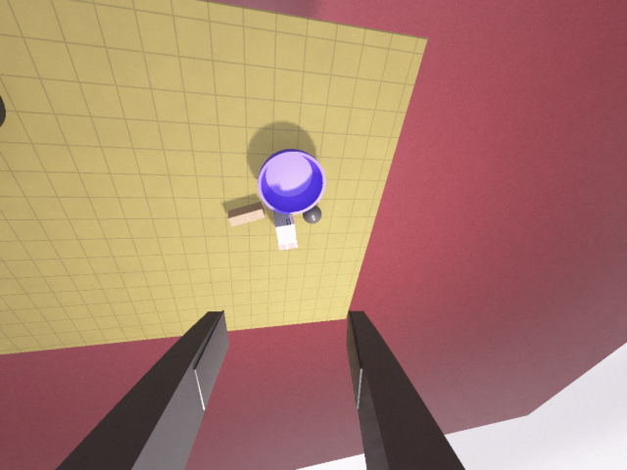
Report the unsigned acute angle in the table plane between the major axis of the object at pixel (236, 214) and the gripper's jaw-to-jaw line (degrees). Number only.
11

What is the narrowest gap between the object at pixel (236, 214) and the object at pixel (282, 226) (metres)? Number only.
0.015

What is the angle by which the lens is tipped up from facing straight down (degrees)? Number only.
38

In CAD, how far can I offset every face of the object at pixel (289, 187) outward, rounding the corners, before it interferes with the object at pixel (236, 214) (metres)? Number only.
0.017

